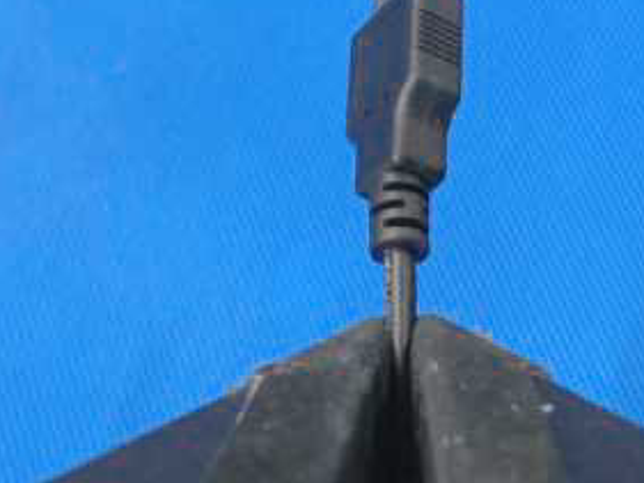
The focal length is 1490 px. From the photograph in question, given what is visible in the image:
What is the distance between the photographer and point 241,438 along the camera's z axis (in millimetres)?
115

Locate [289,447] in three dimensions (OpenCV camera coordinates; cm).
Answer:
(-0.2, 1.6, 11.4)

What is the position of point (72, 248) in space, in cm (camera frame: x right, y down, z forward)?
(-4.3, 0.1, 26.2)

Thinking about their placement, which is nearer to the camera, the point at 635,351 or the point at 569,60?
the point at 635,351

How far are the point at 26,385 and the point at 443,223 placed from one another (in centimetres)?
7.6

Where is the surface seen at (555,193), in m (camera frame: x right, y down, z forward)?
(0.041, -0.009, 0.263)

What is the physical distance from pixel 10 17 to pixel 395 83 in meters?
0.151

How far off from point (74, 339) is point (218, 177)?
3.9cm

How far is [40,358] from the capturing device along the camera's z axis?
0.829 ft

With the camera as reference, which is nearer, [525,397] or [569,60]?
[525,397]

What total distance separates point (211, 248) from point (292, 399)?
0.138 meters

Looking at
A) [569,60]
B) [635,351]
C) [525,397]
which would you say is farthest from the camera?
[569,60]

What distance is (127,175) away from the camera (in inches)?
10.57

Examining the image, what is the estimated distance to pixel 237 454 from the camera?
11.1 cm

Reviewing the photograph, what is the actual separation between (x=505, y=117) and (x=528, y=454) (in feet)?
0.556

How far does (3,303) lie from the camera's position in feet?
0.845

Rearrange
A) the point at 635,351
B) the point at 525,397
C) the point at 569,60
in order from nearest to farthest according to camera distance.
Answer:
the point at 525,397 < the point at 635,351 < the point at 569,60

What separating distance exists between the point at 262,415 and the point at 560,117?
161mm

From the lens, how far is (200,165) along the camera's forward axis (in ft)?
0.882

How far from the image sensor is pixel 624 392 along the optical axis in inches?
9.66

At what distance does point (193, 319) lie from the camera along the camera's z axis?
10.03 inches

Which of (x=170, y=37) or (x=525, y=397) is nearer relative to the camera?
(x=525, y=397)

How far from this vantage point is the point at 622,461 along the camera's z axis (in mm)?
108
